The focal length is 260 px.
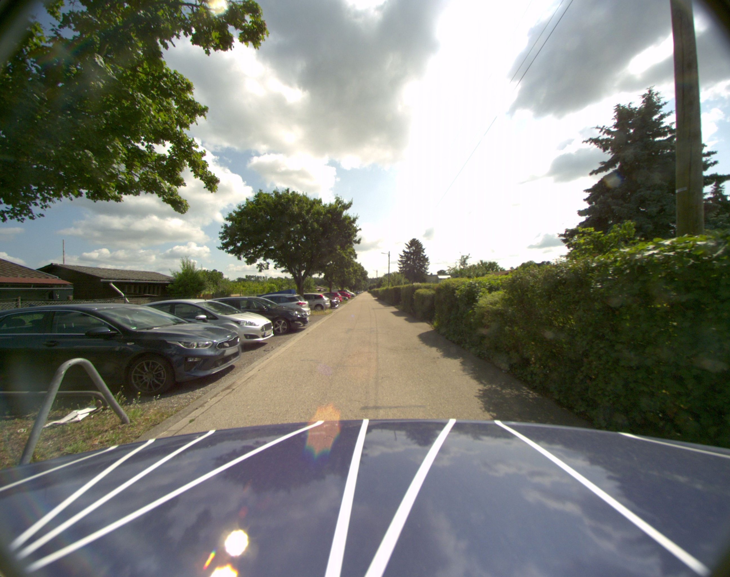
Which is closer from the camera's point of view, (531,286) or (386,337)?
(531,286)

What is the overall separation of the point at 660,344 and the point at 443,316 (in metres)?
6.29

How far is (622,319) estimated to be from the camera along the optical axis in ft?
7.74

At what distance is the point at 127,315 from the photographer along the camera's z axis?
492 cm

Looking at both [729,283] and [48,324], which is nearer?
[729,283]

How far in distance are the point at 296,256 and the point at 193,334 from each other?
10.9 m

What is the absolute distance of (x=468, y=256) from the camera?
3022 cm

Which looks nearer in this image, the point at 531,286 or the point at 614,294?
the point at 614,294

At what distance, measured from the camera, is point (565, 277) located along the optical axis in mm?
3214

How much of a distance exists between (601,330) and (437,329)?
6.56 meters

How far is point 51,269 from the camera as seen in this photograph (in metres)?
11.0

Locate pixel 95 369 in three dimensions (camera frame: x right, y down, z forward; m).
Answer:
(-4.02, 1.16, 3.81)

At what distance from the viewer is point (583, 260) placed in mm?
3881

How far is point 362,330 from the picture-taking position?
10475 millimetres

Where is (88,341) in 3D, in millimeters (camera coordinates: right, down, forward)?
(-4086, 733, 3763)

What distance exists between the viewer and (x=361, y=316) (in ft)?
52.4

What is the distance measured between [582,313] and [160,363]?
5725 millimetres

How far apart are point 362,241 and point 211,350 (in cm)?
1251

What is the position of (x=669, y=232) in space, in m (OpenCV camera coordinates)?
(18.26, -3.55, 15.46)

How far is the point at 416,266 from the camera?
76430 mm

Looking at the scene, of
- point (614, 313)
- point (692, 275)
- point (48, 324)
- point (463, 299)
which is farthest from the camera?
point (463, 299)

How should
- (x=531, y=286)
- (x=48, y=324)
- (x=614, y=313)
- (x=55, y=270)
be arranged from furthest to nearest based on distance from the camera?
(x=55, y=270) > (x=48, y=324) > (x=531, y=286) > (x=614, y=313)

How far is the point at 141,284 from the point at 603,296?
55.7ft
